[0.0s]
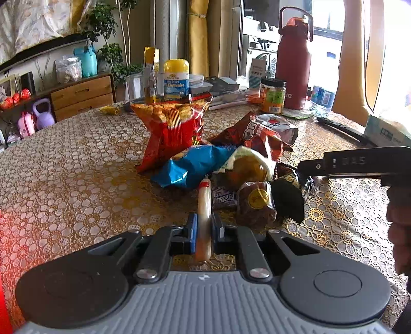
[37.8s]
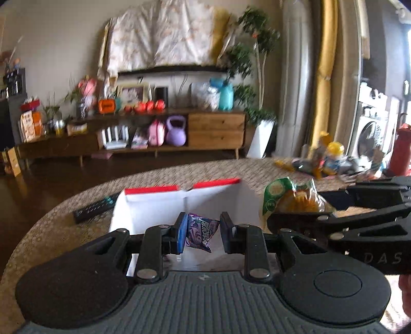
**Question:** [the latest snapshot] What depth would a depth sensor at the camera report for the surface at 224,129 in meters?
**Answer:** 1.620 m.

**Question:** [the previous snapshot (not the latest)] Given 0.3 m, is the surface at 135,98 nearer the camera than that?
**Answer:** No.

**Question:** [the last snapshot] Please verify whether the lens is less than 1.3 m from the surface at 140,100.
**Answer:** No.

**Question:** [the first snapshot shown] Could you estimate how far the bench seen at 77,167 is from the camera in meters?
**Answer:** 0.239 m.

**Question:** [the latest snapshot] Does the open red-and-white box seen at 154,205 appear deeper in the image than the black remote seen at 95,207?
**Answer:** No.

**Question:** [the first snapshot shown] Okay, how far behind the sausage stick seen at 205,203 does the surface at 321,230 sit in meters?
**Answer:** 0.021 m.

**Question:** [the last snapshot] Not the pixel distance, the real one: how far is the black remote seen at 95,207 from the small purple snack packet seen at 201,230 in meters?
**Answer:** 0.348 m.

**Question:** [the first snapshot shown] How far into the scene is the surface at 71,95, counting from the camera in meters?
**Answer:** 1.076 m.

